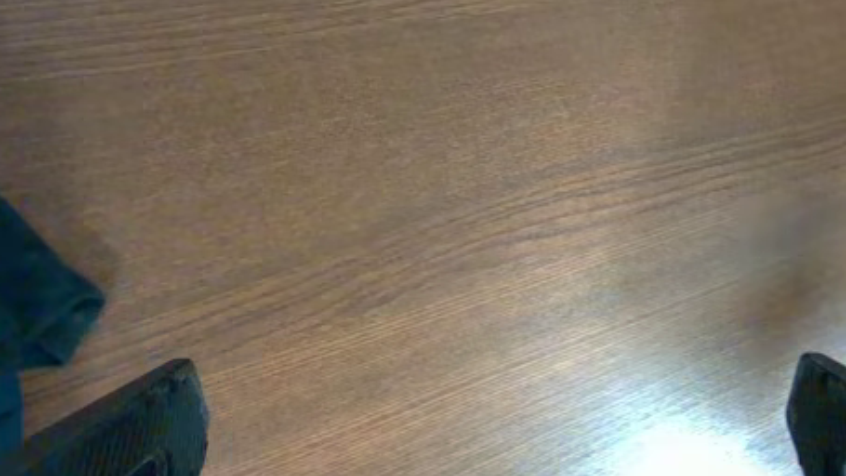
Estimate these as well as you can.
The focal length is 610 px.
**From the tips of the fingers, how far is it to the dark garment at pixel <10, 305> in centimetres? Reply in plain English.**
Measured at the fingertips, my distance to the dark garment at pixel <10, 305> is 29.2 centimeters.

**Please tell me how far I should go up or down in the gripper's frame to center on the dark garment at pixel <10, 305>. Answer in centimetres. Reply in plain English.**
The up/down move of the end effector in its own frame that lines it up with the dark garment at pixel <10, 305> is 10.4 centimeters down.

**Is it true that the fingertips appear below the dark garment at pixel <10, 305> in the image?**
Yes.

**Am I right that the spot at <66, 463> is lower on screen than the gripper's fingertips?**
Yes.

